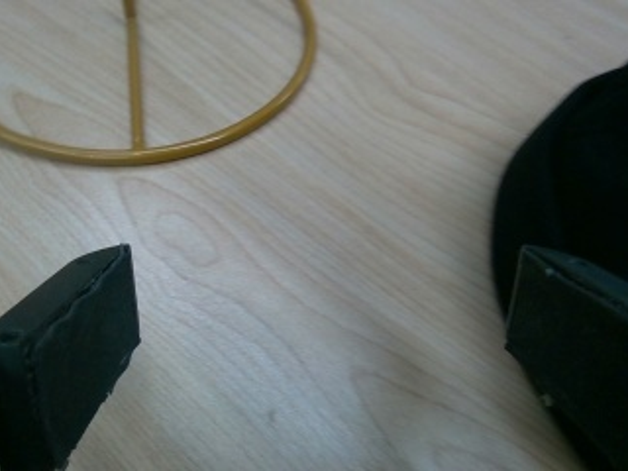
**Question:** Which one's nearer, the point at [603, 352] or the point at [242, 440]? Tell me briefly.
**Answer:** Should be the point at [603, 352].

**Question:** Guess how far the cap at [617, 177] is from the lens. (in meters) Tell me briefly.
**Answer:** It's roughly 0.120 meters from the lens.

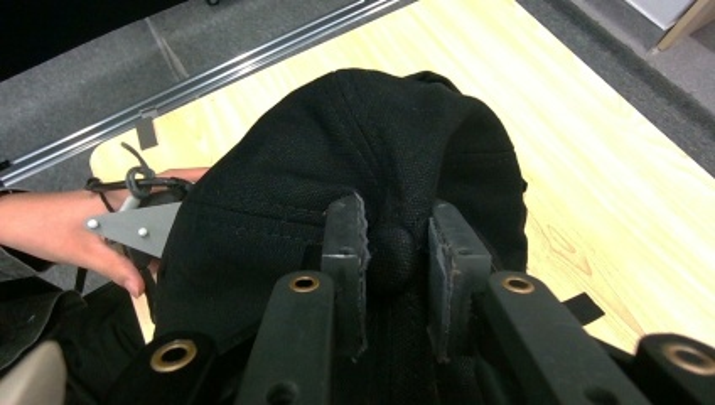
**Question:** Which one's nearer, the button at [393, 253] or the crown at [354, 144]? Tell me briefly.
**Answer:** Should be the button.

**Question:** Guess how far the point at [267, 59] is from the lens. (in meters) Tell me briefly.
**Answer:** It's roughly 1.277 meters from the lens.

